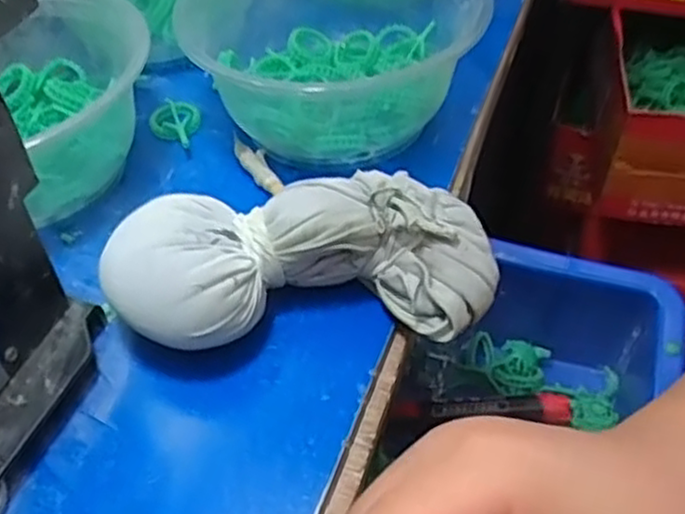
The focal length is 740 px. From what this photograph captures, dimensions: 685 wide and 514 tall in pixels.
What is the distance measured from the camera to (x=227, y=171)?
34.1 centimetres

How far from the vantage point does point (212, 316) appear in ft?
0.81

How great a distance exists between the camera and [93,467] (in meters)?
0.24

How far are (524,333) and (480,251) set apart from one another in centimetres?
16.2

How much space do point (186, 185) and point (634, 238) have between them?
0.46m

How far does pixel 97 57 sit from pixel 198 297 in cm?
17.5

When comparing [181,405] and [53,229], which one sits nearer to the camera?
[181,405]

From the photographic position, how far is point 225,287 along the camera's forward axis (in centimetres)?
24.8

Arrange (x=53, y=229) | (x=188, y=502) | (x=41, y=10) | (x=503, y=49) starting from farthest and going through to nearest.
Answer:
1. (x=503, y=49)
2. (x=41, y=10)
3. (x=53, y=229)
4. (x=188, y=502)

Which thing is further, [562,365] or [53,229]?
[562,365]

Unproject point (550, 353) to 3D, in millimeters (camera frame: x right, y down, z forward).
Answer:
(115, 54, 419)

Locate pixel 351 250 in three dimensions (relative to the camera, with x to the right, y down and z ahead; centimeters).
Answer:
(0.3, -0.3, 26.7)

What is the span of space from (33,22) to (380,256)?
215 mm

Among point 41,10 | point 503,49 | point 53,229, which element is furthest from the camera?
point 503,49

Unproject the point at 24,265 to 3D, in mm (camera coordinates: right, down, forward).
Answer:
(-106, 3, 242)

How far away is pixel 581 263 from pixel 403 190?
0.506 ft

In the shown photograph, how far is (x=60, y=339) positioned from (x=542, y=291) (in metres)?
0.25

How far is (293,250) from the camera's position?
26.0 cm

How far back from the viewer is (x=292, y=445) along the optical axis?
246mm

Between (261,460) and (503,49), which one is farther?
(503,49)

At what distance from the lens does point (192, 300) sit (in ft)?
0.80

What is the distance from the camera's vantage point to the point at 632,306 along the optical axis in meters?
0.38

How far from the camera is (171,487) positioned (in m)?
0.24
